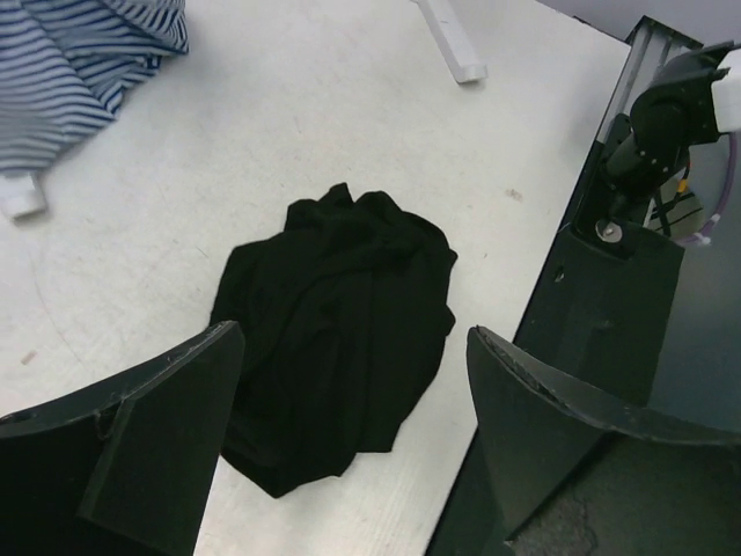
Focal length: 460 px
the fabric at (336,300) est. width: 18.4 centimeters
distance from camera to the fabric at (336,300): 35.2 centimeters
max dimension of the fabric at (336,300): 26.0 centimeters
